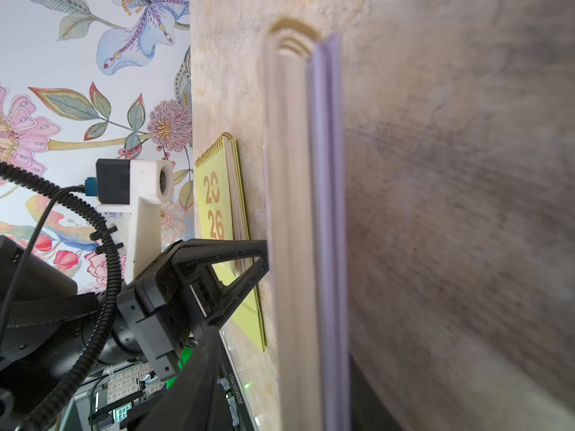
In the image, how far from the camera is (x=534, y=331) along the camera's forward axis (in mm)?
80

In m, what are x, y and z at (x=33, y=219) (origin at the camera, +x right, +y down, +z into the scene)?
(-0.451, 0.007, 0.384)

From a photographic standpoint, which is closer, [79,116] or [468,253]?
[468,253]

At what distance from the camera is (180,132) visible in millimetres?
447

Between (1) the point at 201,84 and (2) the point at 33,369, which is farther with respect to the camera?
(1) the point at 201,84

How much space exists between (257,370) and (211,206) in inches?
7.62

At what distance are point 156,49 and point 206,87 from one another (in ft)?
0.547

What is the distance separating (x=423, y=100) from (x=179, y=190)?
0.499m

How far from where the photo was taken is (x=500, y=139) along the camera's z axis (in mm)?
78

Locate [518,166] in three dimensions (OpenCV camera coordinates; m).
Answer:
(0.066, -0.013, 0.076)

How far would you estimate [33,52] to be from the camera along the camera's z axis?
0.970 ft

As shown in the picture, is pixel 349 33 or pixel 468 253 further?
pixel 349 33

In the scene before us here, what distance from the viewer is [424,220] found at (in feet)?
0.329

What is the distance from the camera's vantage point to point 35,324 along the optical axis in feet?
0.457

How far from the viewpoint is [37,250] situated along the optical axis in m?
0.412

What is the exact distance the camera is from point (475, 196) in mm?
85

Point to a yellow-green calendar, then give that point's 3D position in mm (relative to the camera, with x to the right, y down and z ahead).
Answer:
(216, 201), at (-87, -16, 284)
